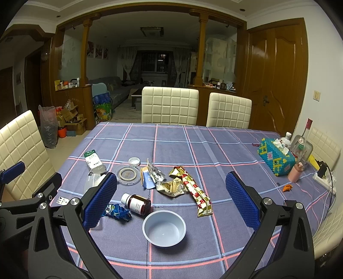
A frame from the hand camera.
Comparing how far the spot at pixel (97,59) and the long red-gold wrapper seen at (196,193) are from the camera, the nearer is the long red-gold wrapper seen at (196,193).
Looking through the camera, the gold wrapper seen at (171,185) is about 0.348 meters away.
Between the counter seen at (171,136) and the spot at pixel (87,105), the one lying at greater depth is the spot at pixel (87,105).
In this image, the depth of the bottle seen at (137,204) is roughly 0.270 meters.
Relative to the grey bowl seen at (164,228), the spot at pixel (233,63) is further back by 1.820 meters.
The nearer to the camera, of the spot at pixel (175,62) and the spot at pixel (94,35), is the spot at pixel (94,35).
